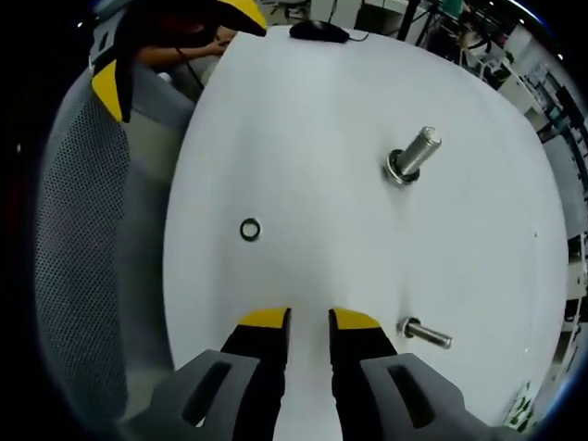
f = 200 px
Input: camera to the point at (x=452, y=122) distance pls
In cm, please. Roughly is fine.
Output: 20 cm.
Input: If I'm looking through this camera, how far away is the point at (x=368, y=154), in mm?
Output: 178 mm.
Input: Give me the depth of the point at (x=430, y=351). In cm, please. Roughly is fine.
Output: 13 cm.
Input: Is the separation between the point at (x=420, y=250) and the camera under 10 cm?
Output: Nope.
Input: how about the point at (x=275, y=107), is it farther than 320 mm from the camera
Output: Nope.
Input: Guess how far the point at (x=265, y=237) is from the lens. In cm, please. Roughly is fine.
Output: 16 cm.
